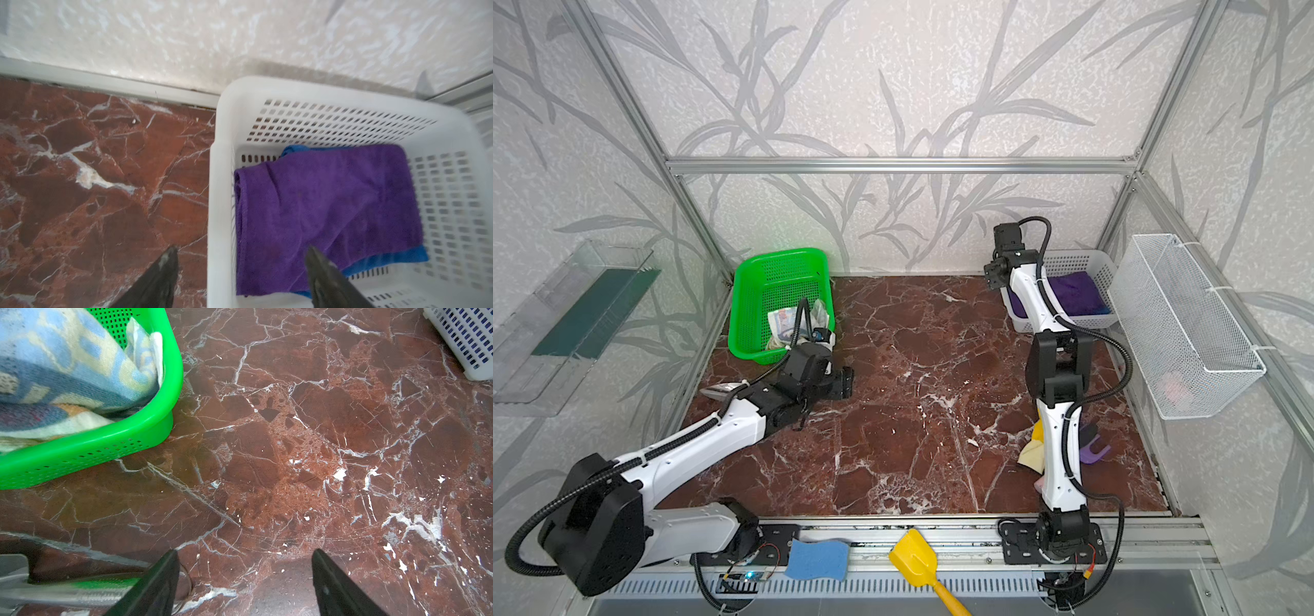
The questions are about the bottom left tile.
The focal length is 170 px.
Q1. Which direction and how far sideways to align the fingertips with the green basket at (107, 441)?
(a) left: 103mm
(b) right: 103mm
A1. a

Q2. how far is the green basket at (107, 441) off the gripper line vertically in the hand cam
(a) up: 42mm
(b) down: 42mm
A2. a

